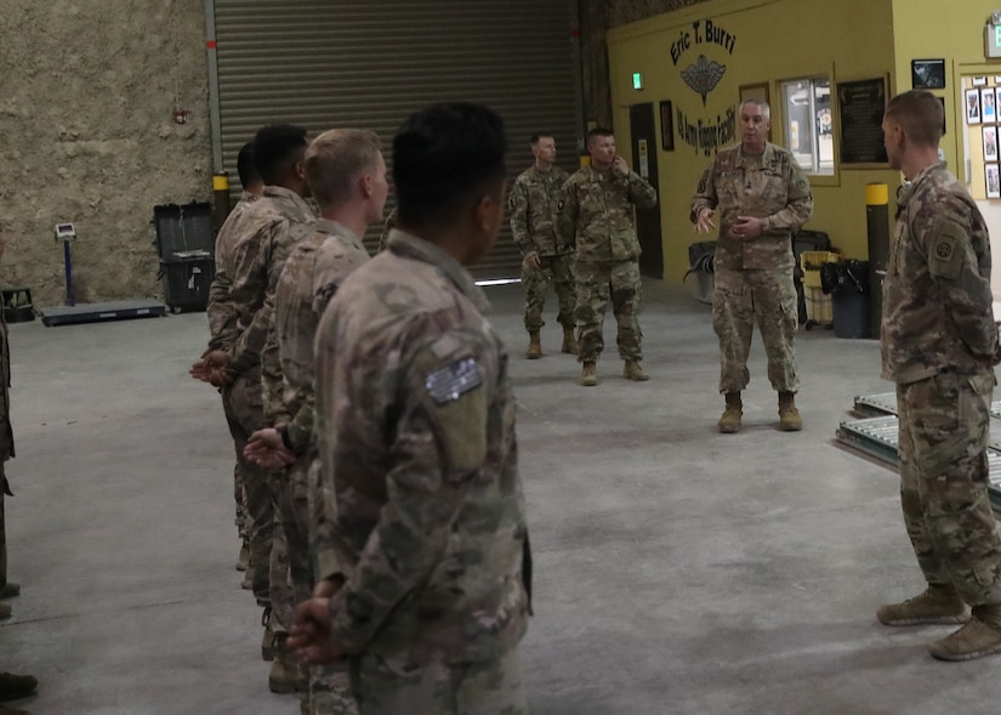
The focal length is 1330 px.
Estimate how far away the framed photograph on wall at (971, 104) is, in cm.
1019.5
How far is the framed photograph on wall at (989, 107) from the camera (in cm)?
1018.8
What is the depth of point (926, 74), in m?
9.891
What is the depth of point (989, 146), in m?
10.477
